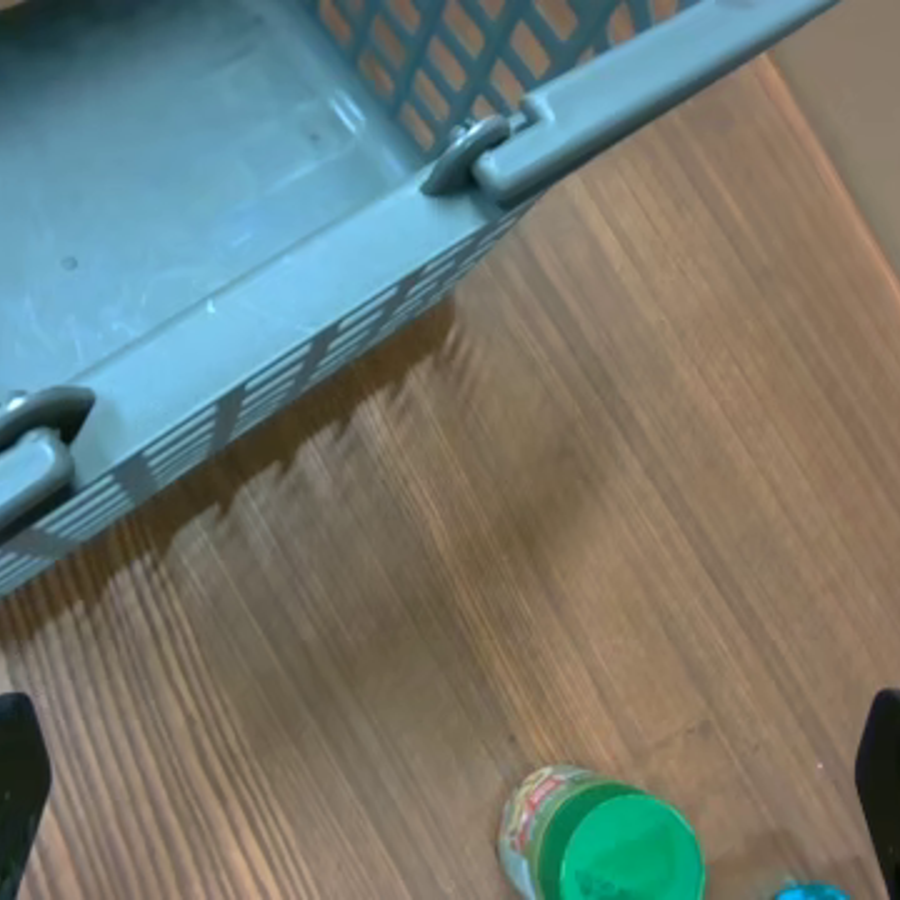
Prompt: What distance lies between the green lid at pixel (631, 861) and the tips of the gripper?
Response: approximately 28.3 cm

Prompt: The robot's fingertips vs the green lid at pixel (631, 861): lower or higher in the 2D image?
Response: higher

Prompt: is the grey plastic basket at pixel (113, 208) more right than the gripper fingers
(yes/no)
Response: no

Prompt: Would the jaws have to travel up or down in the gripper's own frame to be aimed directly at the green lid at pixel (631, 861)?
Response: down

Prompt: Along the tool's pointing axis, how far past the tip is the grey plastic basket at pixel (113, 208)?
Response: approximately 33.1 cm

